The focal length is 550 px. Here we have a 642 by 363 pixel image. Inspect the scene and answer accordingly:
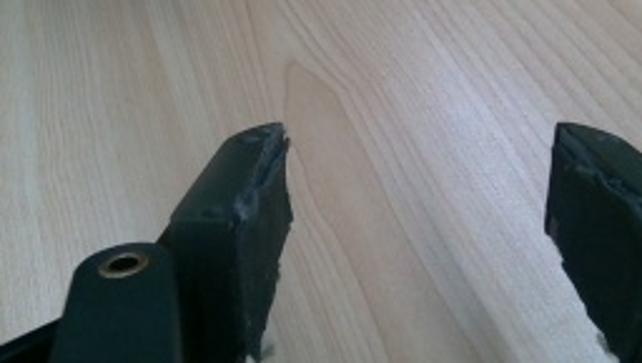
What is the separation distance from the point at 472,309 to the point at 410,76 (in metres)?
0.09

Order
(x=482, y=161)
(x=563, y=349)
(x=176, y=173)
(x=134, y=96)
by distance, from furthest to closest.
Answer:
(x=134, y=96)
(x=176, y=173)
(x=482, y=161)
(x=563, y=349)

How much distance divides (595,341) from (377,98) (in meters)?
0.10

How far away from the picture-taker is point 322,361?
0.534 ft

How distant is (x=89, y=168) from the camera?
0.693 ft

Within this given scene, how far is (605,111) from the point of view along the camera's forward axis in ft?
0.57

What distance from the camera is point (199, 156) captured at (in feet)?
0.66

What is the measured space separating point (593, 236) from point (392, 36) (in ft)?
0.46

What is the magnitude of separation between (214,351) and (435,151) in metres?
0.12

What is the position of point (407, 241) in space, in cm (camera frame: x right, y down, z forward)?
(2.7, 1.9, 17.1)

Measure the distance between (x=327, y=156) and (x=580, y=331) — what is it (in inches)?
3.76

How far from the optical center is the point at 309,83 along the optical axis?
0.671 feet

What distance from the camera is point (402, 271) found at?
0.17 meters

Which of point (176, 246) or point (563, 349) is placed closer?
point (176, 246)

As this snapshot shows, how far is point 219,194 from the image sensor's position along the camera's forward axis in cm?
7.6

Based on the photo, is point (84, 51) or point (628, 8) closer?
point (628, 8)

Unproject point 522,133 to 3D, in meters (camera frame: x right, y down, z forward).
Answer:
(0.068, -0.016, 0.176)

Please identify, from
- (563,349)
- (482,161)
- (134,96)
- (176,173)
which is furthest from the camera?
(134,96)

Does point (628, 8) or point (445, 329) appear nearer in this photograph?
point (445, 329)

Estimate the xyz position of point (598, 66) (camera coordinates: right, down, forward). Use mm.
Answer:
(97, -40, 180)

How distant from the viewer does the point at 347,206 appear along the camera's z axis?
181 millimetres

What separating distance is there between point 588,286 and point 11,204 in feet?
0.66

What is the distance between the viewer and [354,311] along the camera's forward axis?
166mm
